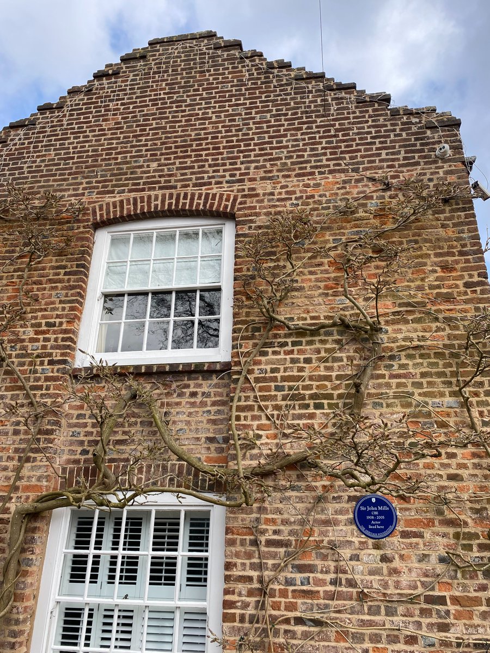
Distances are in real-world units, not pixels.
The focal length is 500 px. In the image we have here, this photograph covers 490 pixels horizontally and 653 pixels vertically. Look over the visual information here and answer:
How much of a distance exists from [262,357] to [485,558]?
2.40 metres

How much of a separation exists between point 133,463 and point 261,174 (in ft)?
11.1

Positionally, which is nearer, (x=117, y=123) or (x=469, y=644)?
(x=469, y=644)

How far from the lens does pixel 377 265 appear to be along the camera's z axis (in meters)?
4.89

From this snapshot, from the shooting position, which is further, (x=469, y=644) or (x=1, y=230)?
(x=1, y=230)

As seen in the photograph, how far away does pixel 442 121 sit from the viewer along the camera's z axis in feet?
17.8

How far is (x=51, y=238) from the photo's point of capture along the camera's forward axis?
220 inches

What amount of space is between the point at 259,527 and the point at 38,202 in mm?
4431

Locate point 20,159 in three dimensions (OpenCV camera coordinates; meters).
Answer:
(-2.83, -2.10, 6.26)

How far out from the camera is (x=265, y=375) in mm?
4594

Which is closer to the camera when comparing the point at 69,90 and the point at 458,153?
the point at 458,153

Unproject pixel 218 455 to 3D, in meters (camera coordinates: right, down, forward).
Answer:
(-0.24, 1.16, 4.45)

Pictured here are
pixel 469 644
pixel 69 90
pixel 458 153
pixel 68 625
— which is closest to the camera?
pixel 469 644

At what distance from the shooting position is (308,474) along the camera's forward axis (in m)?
4.16

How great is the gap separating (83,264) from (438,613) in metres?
4.60

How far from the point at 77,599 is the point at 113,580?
0.32 m

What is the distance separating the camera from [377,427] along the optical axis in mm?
4223

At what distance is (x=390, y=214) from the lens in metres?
5.10

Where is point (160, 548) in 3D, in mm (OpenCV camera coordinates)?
(-735, 1942, 4336)

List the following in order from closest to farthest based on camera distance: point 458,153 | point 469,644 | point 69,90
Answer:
point 469,644 < point 458,153 < point 69,90

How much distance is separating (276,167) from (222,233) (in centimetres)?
96

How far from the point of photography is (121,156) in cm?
597

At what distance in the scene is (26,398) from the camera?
4.86 metres
